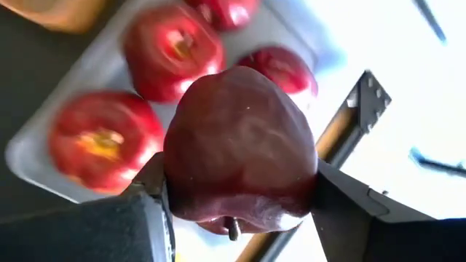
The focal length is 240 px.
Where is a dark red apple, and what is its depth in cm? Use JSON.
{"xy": [240, 148], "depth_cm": 7.7}
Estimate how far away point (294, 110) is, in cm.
9.0
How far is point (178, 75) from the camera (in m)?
0.166
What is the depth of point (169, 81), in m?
0.167
